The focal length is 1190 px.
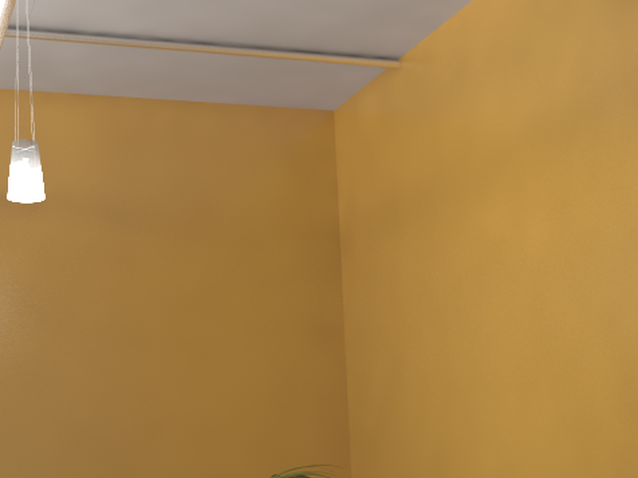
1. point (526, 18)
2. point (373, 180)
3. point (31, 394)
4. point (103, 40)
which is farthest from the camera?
point (373, 180)

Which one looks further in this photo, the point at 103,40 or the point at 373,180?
the point at 373,180

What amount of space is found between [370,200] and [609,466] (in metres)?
3.07

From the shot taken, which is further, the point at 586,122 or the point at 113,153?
the point at 113,153

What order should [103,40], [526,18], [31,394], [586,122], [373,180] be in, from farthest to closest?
[373,180]
[31,394]
[103,40]
[526,18]
[586,122]

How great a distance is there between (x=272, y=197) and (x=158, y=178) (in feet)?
2.70

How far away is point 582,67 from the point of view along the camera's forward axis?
5.77m

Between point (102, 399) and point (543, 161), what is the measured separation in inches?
131

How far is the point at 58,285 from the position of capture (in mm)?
7699

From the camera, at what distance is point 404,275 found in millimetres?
7505

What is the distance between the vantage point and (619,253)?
5428 millimetres

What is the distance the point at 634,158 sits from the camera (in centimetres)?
536

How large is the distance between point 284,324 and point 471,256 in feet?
6.32

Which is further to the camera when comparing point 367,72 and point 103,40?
point 367,72

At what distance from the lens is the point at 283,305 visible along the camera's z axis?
825cm

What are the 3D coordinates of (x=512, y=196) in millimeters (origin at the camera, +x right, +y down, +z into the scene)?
(1012, -219, 6318)

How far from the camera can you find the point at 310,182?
335 inches

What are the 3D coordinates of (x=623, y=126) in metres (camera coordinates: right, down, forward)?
(1.36, -0.50, 5.45)

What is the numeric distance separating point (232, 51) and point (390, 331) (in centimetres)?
202

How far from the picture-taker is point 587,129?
18.7 feet

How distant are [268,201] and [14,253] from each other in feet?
5.93

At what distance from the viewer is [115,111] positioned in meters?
8.08

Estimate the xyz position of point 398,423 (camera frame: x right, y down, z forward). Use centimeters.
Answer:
(51, 117, 750)
